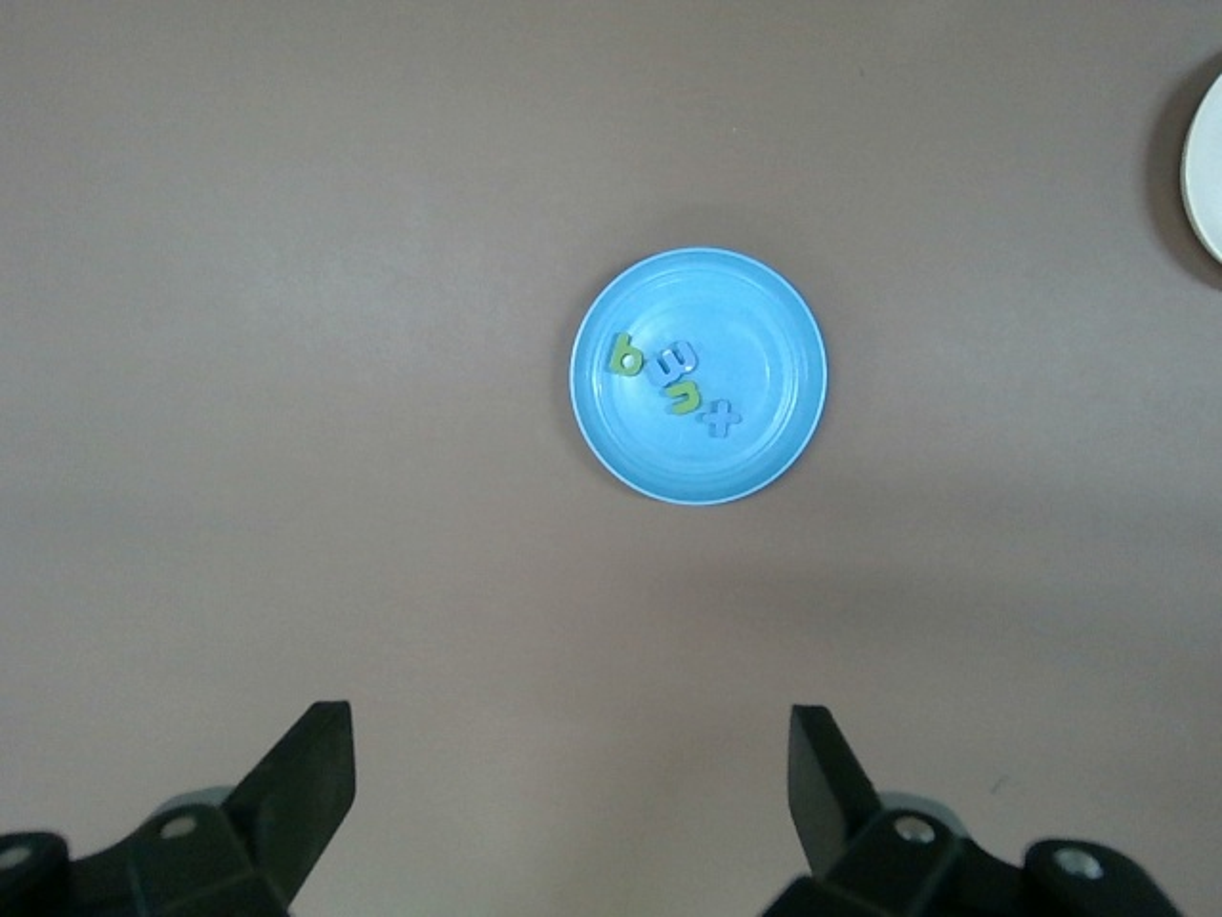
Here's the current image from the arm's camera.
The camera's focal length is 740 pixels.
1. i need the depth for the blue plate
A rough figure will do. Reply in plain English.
The camera sees the blue plate at a depth of 23 inches.
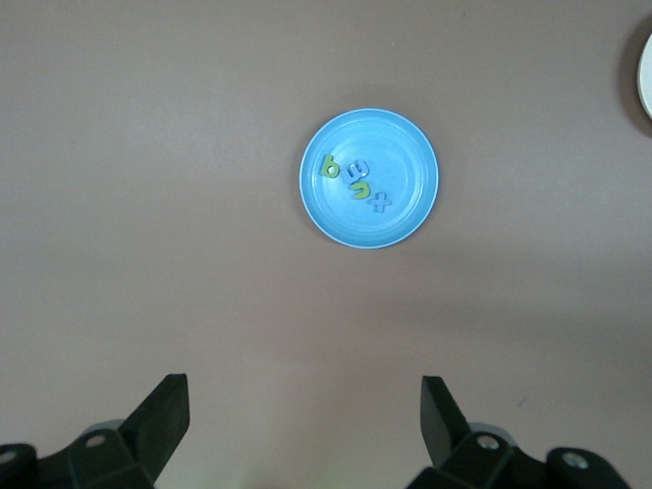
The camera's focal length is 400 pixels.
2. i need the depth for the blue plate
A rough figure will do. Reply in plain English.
The camera sees the blue plate at a depth of 23 inches.
